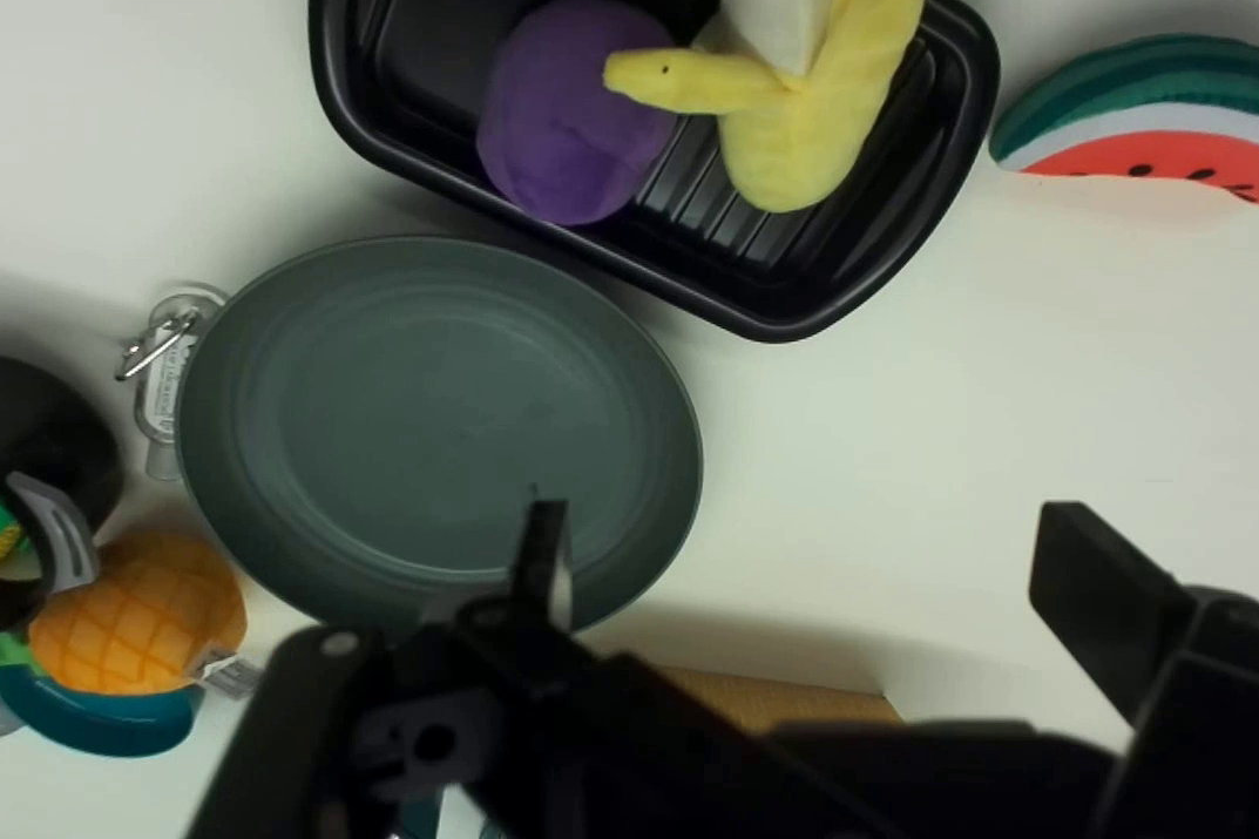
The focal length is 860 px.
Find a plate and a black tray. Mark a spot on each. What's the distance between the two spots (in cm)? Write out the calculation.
Plate: pixel (427, 388), depth: about 43.4 cm
Black tray: pixel (762, 271), depth: about 39.9 cm
Offset across the image: about 17.2 cm
Depth offset = 43.4 - 39.9 = 3.5 cm
Total distance = sqrt(offset across the image^2 + depth offset^2) = sqrt(17.2^2 + 3.5^2) = 17.6 cm
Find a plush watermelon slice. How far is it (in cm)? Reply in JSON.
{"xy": [1173, 107], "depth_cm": 31.4}
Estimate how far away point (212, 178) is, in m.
0.37
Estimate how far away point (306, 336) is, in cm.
41.2
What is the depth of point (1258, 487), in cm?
48.0
